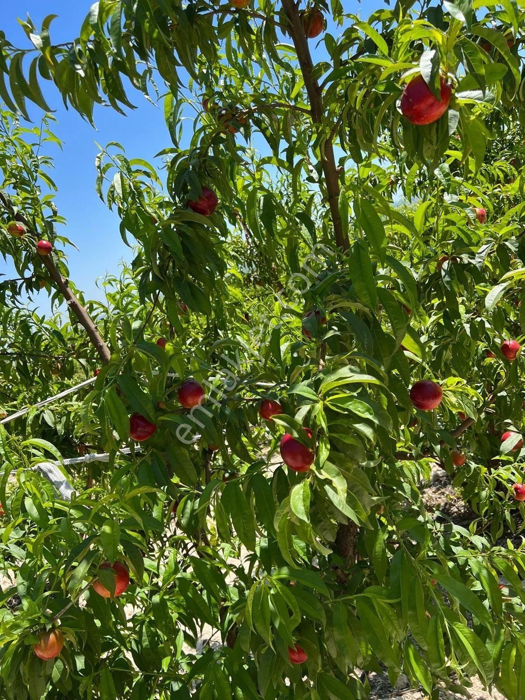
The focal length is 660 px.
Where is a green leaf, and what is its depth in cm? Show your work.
Location: (362, 274)
Endpoints: (355, 241), (372, 310)
Span in pixels = √((372 - 355)² + (310 - 241)²) = 71 px
Real span ≈ 13.0 cm
Depth = focal length × real span / span in pixels = 660 × 13.0 / 71 = 120.8 cm
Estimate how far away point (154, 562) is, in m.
1.80
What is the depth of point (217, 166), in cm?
160.1
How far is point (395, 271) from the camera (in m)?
1.29
